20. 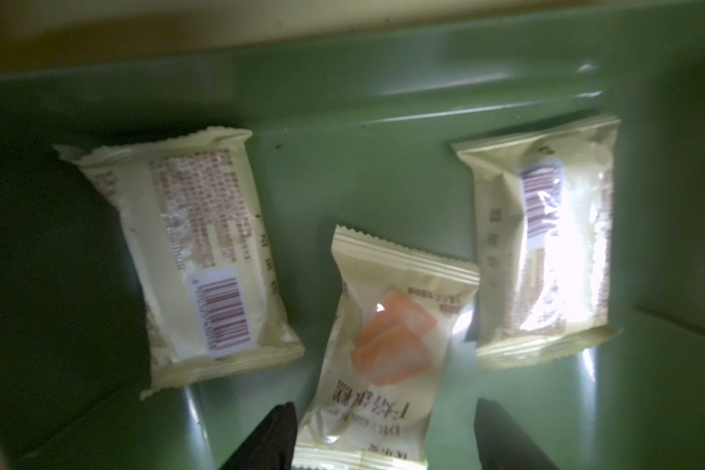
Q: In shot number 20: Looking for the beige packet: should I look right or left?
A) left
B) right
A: A
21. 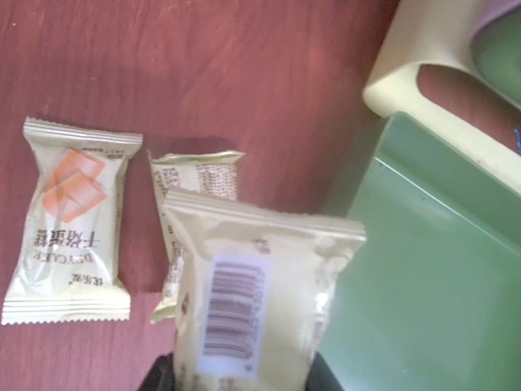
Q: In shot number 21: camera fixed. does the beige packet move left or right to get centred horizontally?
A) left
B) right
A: B
